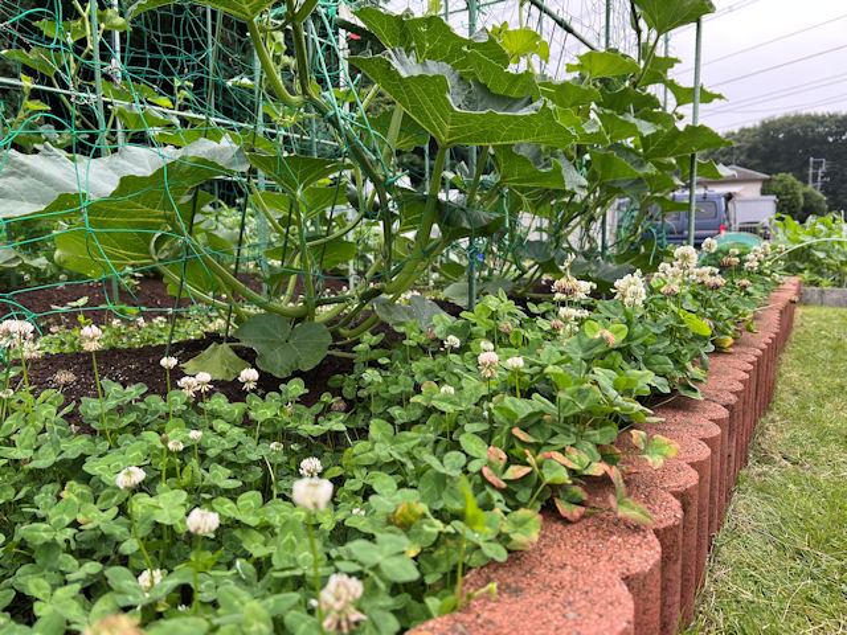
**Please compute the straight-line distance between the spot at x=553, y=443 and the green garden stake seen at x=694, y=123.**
Looks like 2.24 meters.

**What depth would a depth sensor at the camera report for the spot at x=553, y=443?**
Looks like 1.35 meters.

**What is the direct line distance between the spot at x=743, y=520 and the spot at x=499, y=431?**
Somewhere around 0.81 meters.

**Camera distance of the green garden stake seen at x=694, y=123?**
3.07 meters from the camera.

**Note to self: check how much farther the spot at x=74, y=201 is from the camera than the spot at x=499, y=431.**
Estimated 0.33 meters.

